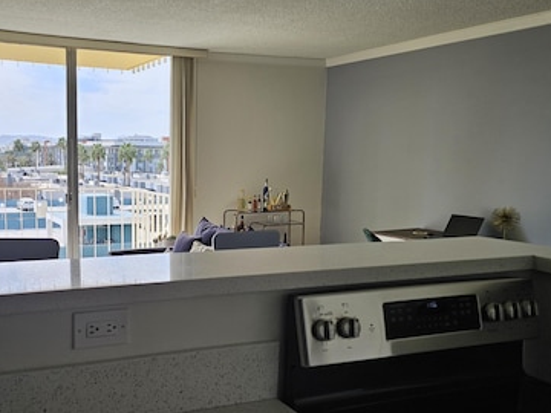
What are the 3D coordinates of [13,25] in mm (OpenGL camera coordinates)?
(-2289, 1586, -5084)

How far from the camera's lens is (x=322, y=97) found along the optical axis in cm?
735

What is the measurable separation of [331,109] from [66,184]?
321 centimetres

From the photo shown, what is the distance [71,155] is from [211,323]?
506 centimetres

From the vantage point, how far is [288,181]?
7.20 meters

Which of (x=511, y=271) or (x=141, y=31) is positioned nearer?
(x=511, y=271)

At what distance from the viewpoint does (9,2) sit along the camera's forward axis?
4258mm

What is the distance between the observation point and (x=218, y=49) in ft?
21.1

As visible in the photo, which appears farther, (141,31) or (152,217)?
(152,217)

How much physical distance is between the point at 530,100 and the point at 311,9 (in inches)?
74.0

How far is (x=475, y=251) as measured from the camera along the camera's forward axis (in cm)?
167

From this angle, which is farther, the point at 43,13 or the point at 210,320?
the point at 43,13

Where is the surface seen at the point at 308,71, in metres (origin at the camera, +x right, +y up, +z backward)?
(0.36, 1.57, -7.23)

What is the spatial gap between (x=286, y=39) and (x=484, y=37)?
1697 mm

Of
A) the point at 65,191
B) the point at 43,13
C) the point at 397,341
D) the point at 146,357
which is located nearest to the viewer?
the point at 146,357

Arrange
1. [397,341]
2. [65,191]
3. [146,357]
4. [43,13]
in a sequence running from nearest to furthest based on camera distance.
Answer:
1. [146,357]
2. [397,341]
3. [43,13]
4. [65,191]

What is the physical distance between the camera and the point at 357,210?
688cm

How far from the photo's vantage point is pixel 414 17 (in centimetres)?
504

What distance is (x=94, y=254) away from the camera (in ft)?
20.2

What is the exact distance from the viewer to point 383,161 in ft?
21.4

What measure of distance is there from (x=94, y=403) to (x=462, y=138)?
5039mm

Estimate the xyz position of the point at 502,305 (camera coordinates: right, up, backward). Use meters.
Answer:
(0.55, -0.24, -1.54)

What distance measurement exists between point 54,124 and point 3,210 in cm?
100
